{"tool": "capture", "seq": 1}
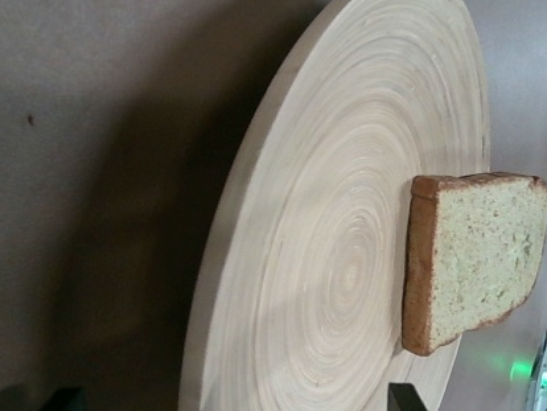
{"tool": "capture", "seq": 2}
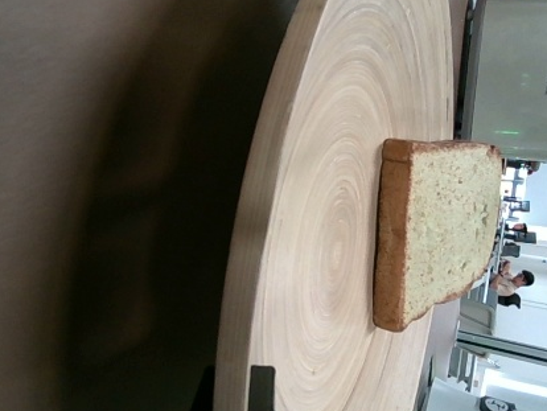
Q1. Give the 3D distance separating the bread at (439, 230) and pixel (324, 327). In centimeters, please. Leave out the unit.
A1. 11.6

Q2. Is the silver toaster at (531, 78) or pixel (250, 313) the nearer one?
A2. pixel (250, 313)

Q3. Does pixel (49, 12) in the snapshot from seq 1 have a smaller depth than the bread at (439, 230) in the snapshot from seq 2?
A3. Yep.

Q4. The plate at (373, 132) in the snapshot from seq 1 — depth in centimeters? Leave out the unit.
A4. 25.8

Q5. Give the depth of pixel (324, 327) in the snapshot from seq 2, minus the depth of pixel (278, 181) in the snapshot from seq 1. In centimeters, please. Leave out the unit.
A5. 7.8

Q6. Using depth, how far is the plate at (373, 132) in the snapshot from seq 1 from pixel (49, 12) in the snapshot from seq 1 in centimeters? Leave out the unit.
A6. 16.8

